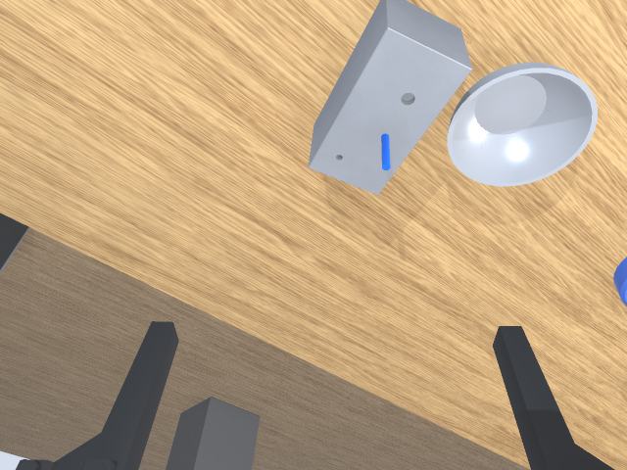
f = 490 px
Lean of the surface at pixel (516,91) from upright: 90°
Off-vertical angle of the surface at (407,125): 90°
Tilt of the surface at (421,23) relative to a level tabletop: 90°
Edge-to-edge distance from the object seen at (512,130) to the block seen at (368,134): 1.4 centimeters
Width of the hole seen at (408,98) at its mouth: 0.8 centimeters
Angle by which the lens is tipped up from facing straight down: 47°
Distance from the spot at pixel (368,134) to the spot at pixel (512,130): 11.2 centimeters
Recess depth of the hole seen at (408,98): 0.4 centimeters
